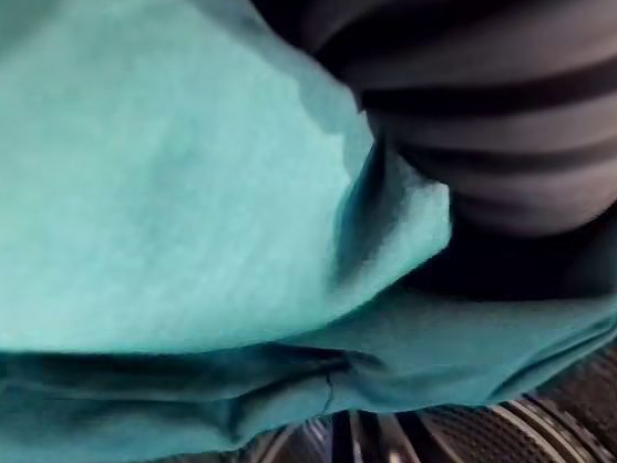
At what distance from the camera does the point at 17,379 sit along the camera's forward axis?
0.07 m

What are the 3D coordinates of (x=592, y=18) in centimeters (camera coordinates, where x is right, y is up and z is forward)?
(3.0, 2.3, 3.4)

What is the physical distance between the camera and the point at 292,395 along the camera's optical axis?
0.08 meters

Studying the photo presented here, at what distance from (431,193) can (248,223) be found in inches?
1.30

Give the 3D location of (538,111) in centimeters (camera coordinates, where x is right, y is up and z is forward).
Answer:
(3.0, 1.6, 4.3)

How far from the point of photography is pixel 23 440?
68mm

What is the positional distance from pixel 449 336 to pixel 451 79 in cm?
5.2

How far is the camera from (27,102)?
4.3 centimetres

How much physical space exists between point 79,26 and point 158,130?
1.4cm

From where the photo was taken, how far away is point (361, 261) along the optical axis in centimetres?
6.4

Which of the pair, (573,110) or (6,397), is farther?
(6,397)

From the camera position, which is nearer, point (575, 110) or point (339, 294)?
point (575, 110)

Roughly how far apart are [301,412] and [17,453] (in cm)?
5.9

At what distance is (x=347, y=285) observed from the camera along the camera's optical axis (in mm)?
66

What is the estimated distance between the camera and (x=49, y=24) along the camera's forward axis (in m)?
0.04

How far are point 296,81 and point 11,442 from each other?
0.288ft

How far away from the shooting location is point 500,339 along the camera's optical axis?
6.9 centimetres

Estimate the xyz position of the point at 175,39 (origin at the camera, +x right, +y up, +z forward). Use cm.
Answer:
(-1.7, 2.5, 4.7)

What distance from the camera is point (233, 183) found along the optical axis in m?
0.06

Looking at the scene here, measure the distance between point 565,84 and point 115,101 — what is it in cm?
5.7
